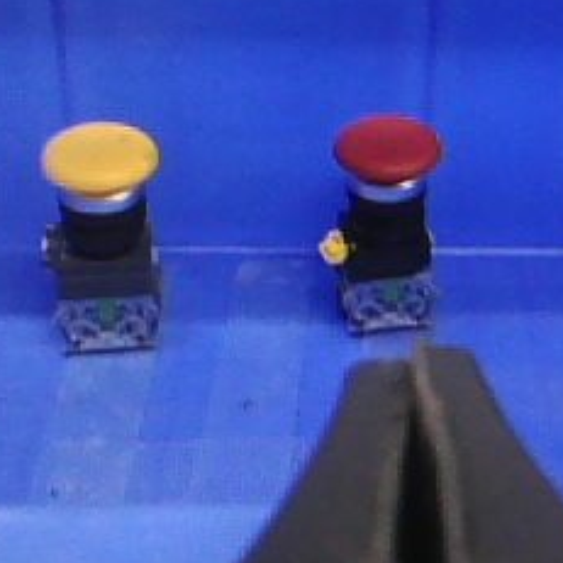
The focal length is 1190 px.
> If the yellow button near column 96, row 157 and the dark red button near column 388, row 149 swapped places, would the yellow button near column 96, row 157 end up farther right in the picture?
yes
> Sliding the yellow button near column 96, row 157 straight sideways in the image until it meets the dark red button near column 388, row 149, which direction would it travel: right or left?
right
